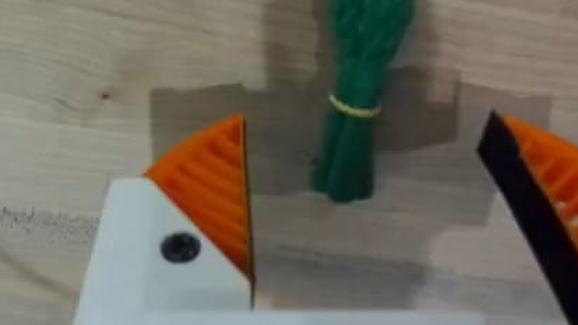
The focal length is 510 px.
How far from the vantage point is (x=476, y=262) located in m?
0.203

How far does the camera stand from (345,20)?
14.5 centimetres

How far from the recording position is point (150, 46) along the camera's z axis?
0.151 m

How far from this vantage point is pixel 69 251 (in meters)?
0.188

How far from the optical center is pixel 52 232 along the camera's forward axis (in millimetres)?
183

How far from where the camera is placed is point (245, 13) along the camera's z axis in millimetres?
149

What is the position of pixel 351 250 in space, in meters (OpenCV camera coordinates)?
(0.023, 0.033, 0.196)

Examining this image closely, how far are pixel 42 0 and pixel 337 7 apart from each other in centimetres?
8.6

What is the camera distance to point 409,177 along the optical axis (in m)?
0.184

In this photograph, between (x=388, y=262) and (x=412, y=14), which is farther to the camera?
(x=388, y=262)

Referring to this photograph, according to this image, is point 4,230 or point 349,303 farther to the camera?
point 349,303

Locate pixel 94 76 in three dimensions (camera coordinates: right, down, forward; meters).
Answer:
(-0.061, -0.027, 0.154)

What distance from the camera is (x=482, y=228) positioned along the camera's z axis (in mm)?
196

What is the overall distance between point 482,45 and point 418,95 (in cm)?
2.4

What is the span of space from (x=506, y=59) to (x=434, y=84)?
0.073 ft

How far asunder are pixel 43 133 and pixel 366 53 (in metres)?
0.107

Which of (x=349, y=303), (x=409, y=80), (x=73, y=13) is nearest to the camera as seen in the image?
(x=73, y=13)

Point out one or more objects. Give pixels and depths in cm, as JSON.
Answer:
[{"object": "dark green vegetable", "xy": [362, 78], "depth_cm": 15.2}]
